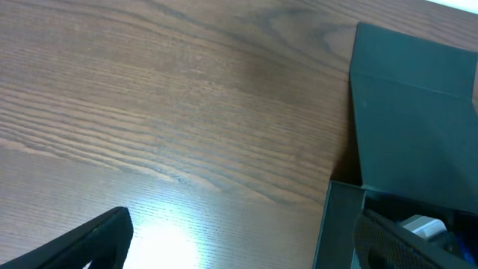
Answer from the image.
Operator: Along the approach vector, what's the offset from the TCP to the container @ (418, 119)?
A) 16.4 centimeters
B) 11.3 centimeters
C) 23.8 centimeters
D) 7.8 centimeters
Robot: C
Operator: Does the end effector have to travel left to line up with the container @ (418, 119)?
A) Yes
B) No
Robot: B
